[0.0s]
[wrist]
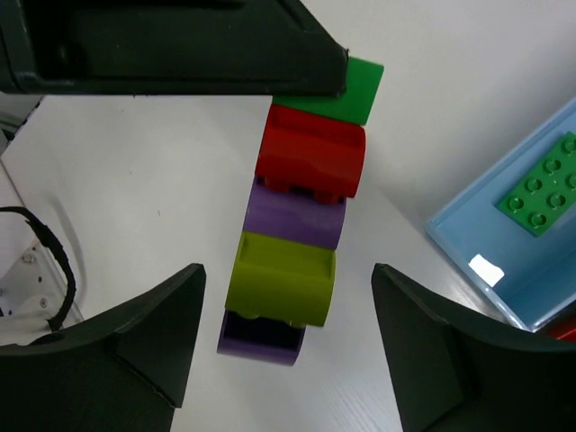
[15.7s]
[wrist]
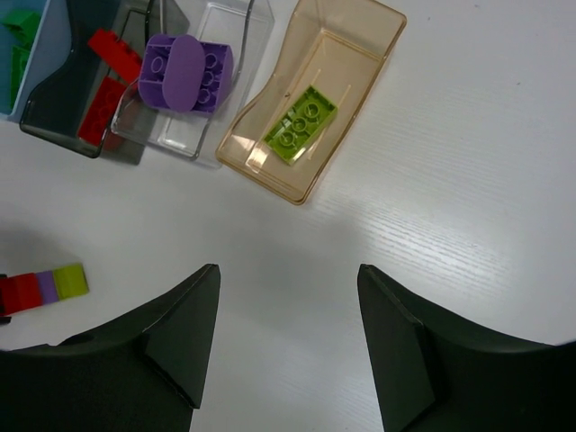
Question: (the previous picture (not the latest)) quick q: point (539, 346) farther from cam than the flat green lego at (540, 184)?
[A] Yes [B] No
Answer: B

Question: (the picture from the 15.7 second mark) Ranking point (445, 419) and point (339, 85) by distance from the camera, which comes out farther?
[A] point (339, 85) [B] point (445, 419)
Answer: A

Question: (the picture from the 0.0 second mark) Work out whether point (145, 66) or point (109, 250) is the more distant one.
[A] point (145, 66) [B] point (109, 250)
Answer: B

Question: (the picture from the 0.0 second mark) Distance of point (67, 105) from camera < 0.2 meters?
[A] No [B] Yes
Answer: A

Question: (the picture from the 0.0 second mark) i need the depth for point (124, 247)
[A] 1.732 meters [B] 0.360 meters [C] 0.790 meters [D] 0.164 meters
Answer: B

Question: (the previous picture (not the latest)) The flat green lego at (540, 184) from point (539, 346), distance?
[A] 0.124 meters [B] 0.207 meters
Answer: B

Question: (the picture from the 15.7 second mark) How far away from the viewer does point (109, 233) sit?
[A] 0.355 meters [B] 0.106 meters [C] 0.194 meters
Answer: A

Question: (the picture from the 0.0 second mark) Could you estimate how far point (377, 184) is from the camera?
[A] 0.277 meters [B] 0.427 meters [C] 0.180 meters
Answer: A

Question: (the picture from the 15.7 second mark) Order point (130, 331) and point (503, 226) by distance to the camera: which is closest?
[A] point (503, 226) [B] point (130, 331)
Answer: B

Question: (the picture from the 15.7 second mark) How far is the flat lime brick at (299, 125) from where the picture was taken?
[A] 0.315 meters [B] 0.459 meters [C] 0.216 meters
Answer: A

